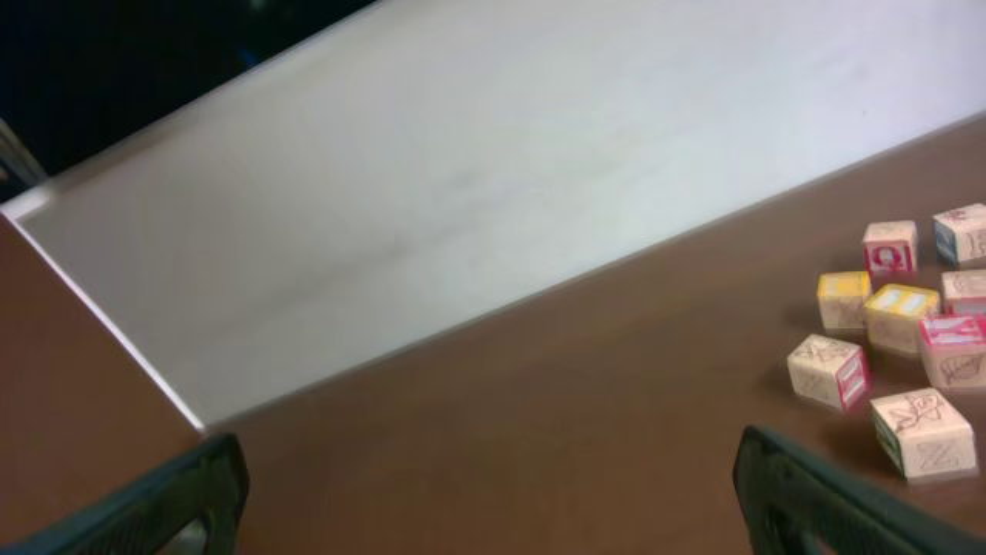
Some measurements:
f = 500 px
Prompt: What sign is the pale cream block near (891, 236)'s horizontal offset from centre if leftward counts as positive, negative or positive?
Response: negative

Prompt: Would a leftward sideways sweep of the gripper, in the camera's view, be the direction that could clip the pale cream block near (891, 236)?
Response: no

